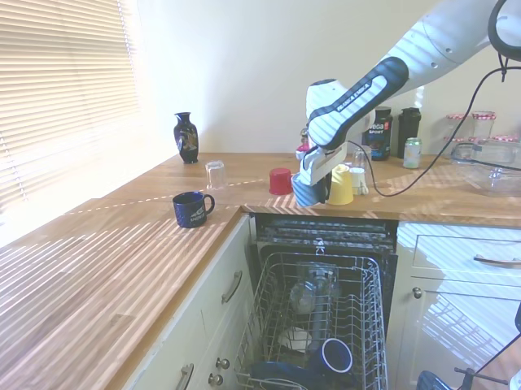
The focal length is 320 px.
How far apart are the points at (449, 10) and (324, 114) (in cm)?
27.4
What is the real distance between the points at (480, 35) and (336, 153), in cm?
46.3
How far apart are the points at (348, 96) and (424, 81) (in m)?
0.137
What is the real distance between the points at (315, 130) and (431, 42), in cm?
26.7
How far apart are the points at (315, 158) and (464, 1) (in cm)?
44.4
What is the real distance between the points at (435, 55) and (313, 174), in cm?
39.6
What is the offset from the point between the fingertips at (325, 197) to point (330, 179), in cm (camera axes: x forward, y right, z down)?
-3.1, 0.8, -5.3
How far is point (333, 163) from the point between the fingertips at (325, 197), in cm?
11.2
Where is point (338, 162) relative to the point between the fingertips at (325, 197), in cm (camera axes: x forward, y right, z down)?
-3.7, 3.1, -10.3
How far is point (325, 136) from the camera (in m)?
0.712
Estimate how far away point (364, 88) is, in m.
0.618
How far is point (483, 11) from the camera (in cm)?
47.9
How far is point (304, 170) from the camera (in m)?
0.857
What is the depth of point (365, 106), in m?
0.631
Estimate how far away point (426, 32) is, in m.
0.540
